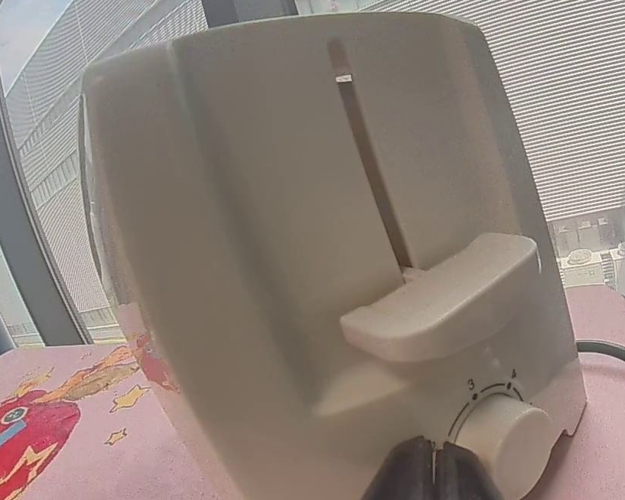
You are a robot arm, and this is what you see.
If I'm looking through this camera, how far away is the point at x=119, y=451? About 26.0 centimeters.
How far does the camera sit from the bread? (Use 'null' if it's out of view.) null
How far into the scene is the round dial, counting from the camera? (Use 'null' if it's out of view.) About 8.1 centimeters.
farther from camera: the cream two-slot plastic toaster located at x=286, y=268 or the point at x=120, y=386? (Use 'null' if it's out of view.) The point at x=120, y=386.
